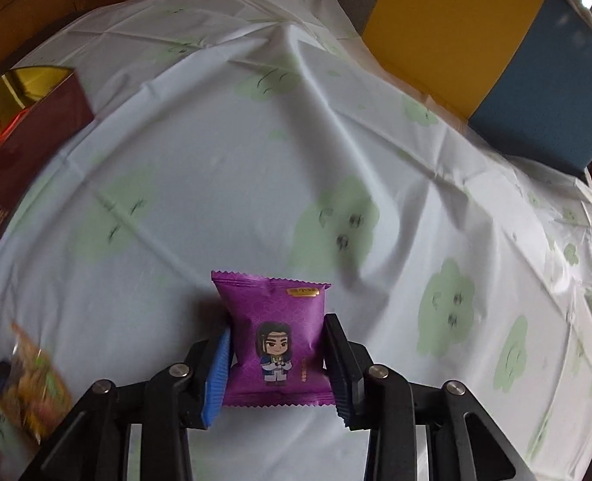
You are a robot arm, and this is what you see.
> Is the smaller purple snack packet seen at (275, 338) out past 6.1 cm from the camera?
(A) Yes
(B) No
(A)
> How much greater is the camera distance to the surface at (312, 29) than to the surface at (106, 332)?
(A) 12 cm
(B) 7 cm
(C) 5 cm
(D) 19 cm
(D)
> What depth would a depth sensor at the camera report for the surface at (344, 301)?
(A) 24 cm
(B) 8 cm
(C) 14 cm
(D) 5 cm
(C)
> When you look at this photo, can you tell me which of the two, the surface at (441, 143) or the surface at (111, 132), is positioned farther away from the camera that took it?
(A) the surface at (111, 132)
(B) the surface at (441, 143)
(B)
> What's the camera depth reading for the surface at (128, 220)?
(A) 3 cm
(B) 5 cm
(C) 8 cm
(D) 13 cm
(D)
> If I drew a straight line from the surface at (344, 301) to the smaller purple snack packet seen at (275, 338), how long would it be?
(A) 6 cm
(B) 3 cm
(A)
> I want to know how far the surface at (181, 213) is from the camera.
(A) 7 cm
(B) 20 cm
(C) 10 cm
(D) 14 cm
(D)
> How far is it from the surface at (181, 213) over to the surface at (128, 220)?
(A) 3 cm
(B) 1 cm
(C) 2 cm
(A)
